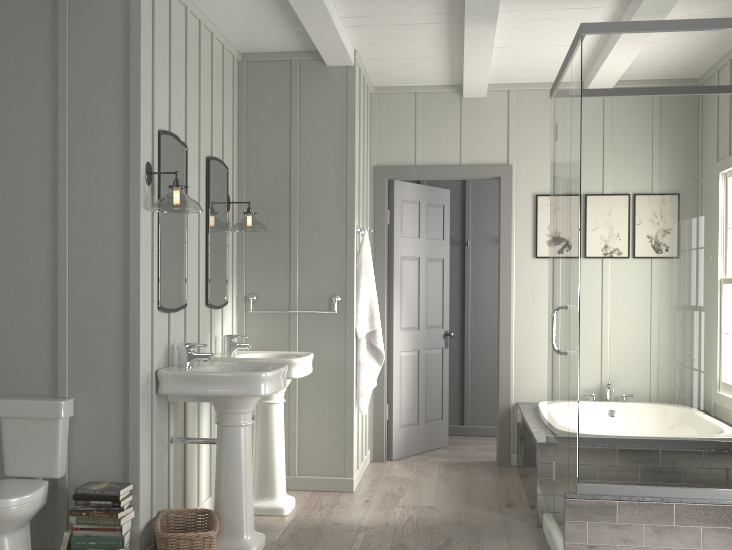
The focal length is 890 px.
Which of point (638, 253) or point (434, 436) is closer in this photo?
point (638, 253)

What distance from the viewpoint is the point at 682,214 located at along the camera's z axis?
11.8ft

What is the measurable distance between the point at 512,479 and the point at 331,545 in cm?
200

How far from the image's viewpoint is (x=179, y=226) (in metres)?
4.43

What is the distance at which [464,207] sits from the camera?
7.86 m

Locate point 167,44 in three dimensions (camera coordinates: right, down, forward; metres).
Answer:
(-0.96, -1.12, 4.31)

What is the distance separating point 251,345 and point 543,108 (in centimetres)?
275

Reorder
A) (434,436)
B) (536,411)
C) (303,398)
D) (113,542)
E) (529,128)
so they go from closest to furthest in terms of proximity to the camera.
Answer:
1. (113,542)
2. (303,398)
3. (536,411)
4. (529,128)
5. (434,436)

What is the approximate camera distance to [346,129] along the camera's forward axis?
562 centimetres

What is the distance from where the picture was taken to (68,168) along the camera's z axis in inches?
156

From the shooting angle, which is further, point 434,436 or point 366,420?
point 434,436

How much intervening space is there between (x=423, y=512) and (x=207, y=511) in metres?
1.42

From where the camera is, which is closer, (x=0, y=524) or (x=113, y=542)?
(x=0, y=524)

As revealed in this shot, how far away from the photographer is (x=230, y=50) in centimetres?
544

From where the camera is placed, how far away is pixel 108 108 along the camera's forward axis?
12.9 ft

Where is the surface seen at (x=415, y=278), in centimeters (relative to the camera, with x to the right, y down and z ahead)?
(38, 3, 688)

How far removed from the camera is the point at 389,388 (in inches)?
261

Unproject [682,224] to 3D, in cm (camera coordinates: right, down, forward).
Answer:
(126, -20, 359)

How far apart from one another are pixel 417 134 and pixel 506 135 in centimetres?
65

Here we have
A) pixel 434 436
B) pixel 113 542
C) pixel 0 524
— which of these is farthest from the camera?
pixel 434 436

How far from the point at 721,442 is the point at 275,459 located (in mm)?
2447

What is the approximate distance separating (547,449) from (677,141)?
191 centimetres

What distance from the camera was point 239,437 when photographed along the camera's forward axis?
422 centimetres
